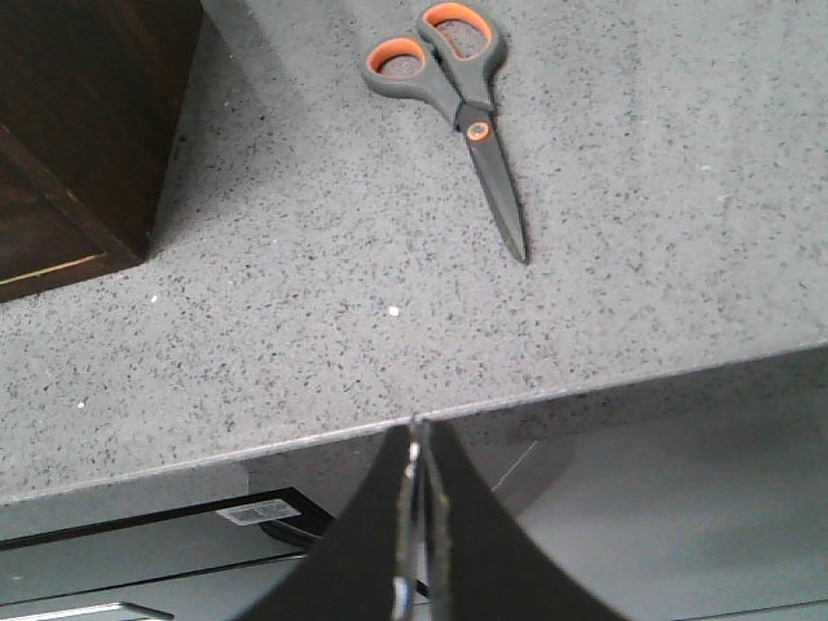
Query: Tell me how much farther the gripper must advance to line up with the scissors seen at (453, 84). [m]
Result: Estimated 0.262 metres.
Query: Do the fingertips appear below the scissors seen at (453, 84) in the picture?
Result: Yes.
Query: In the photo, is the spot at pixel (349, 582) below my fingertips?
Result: Yes.
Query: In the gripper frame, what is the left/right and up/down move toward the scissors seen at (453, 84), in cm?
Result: It's 2.2 centimetres right and 5.8 centimetres up in the gripper's frame.
